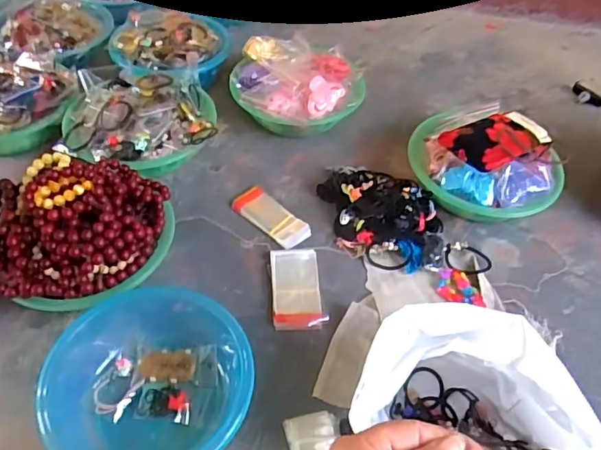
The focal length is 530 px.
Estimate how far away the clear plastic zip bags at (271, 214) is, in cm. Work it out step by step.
Endpoints: (241, 193), (304, 241)
Physical span ≈ 12.2 cm
Apparent span = sqrt((304 - 241)^2 + (241 - 193)^2) = 79 px
Depth = focal length * physical span / apparent span = 530 * 12.2 / 79 = 81.8 cm
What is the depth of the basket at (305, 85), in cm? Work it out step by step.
Endpoints: (228, 85), (366, 85)
Physical span ≈ 25.1 cm
Apparent span = 366 - 228 = 138 px
Depth = focal length * physical span / apparent span = 530 * 25.1 / 138 = 96.4 cm
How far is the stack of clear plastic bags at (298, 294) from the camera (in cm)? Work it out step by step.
Endpoints: (298, 249), (298, 329)
Physical span ≈ 11.2 cm
Apparent span = 329 - 249 = 80 px
Depth = focal length * physical span / apparent span = 530 * 11.2 / 80 = 74.2 cm
